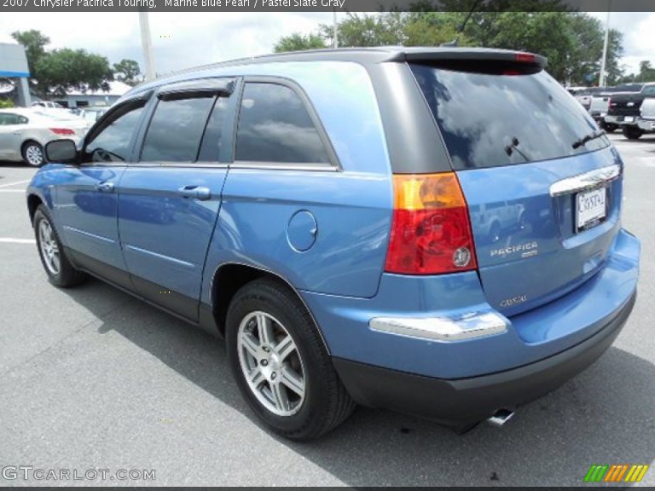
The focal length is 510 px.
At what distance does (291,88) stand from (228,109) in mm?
488

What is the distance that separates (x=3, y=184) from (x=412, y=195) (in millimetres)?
12481

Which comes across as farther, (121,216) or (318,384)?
(121,216)

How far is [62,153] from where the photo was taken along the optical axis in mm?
3883

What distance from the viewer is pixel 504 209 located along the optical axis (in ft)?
6.27

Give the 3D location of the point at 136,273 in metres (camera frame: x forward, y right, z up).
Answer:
(3.35, -1.25, -0.18)

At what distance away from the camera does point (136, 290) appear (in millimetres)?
3487

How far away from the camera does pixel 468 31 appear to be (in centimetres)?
4330

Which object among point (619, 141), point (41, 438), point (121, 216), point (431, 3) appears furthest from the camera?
point (431, 3)

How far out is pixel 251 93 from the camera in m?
2.60

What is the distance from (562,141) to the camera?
7.68 feet

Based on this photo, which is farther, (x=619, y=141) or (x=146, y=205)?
(x=619, y=141)

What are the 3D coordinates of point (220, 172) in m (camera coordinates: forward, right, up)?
(2.59, -0.54, 0.37)

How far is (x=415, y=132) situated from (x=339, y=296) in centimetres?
70

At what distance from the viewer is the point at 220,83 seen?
2.78m

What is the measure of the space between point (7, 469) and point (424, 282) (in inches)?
84.6

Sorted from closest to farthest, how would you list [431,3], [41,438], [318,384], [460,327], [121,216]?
[460,327] < [318,384] < [41,438] < [121,216] < [431,3]

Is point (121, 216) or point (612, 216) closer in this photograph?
point (612, 216)

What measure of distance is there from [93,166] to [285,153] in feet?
6.89

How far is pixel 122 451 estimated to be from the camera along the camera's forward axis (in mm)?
2492

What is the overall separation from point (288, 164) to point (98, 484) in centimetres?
169

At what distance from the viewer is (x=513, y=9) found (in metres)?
44.2

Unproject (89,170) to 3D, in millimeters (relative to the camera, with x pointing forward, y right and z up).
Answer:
(3773, -1760, 551)
